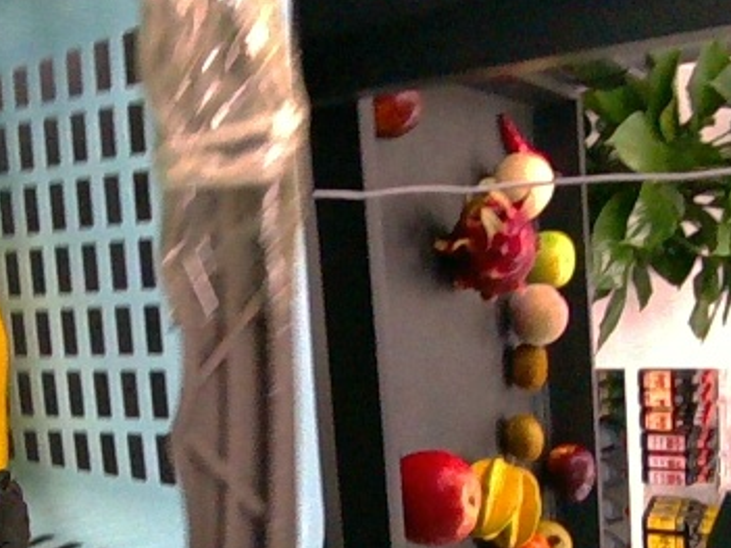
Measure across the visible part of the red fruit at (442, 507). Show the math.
Actual size ≈ 9.0 cm
Edges: (439, 452), (445, 543)
Size in pixels = sqrt((445 - 439)^2 + (543 - 452)^2) = 91 px
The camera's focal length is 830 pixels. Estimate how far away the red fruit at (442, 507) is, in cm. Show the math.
Distance = focal length * actual size / size in pixels = 830 * 9.0 / 91 = 82.1 cm
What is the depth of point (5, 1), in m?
0.335
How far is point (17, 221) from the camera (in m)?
0.366
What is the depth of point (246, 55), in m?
0.084
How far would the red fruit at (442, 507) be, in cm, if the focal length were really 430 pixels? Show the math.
Distance = focal length * actual size / size in pixels = 430 * 9.0 / 91 = 42.5 cm
